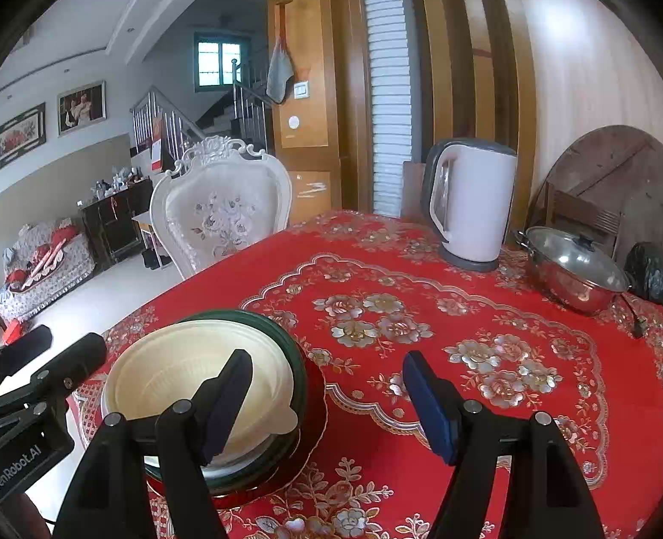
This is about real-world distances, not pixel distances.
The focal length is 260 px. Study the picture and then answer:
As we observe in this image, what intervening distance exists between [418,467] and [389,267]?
13.88 inches

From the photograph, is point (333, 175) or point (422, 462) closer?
point (422, 462)

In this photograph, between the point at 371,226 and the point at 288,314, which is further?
the point at 371,226

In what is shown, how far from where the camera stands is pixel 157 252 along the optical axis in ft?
6.894

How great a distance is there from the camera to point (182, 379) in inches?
7.51

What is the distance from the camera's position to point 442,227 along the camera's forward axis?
46.5cm

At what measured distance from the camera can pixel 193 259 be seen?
0.787 m

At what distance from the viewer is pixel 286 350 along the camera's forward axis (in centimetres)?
20.1

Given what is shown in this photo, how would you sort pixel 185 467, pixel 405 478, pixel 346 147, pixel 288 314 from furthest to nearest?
pixel 346 147 → pixel 288 314 → pixel 405 478 → pixel 185 467

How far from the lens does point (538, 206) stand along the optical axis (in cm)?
80.4

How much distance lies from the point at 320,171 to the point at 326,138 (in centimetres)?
15.9

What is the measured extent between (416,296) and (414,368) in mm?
316

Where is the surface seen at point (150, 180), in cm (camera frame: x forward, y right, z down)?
(249.9, -216.7, -110.4)

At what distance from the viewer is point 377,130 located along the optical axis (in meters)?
1.022

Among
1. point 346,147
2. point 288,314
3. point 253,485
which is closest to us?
point 253,485

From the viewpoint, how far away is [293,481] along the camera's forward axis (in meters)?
0.166

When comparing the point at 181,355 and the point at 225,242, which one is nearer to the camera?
the point at 181,355

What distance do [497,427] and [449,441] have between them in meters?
0.016

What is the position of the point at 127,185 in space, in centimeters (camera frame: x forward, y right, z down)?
(235.4, -242.7, -105.4)

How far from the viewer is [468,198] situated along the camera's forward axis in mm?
418

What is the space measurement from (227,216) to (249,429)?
31.15 inches

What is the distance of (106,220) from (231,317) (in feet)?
10.225

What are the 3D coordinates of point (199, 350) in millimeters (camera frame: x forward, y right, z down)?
(205, -117, 70)
